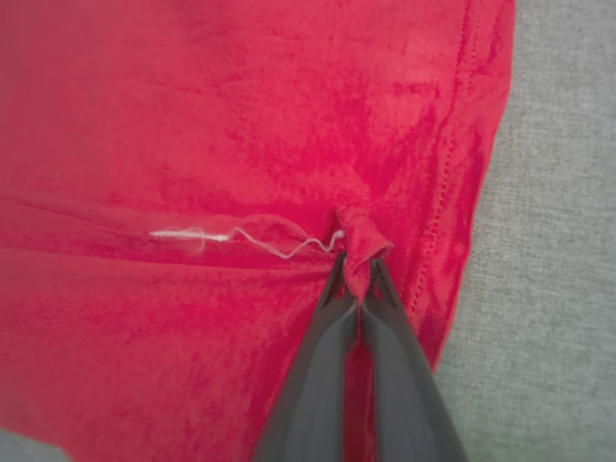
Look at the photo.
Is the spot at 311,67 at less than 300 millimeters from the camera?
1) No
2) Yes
2) Yes
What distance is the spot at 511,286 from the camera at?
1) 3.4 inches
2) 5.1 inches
1) 3.4 inches
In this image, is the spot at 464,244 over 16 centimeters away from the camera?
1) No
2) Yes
1) No
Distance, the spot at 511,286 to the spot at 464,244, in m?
0.018 meters
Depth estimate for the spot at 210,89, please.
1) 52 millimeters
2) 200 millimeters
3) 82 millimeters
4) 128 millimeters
4) 128 millimeters
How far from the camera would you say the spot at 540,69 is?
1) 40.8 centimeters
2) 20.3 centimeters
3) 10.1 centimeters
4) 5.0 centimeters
3) 10.1 centimeters
